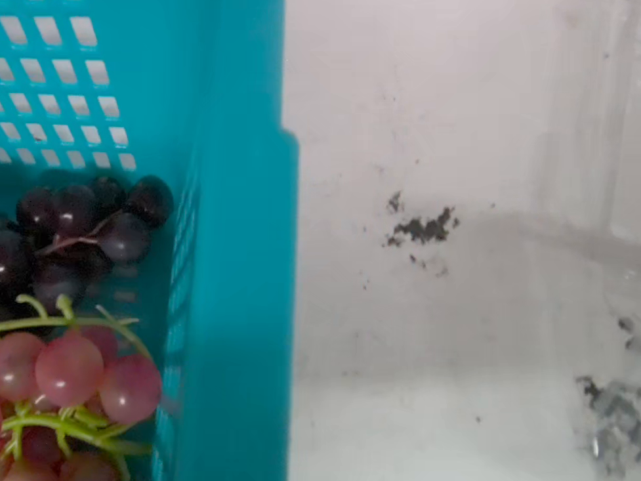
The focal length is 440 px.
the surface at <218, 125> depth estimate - 3.0 in
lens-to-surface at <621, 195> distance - 8.3 in
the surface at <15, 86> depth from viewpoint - 4.8 in
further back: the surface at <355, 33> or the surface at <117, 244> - The surface at <355, 33>
